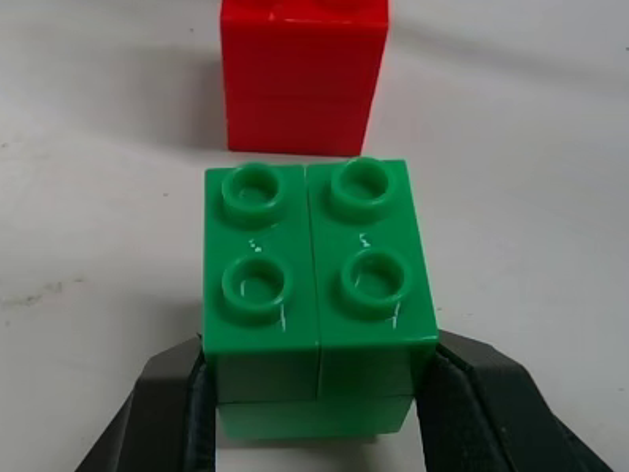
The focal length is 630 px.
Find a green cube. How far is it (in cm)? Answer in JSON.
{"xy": [260, 303], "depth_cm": 9.1}
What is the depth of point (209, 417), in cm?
9.2
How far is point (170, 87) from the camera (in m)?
0.158
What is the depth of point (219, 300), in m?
0.090
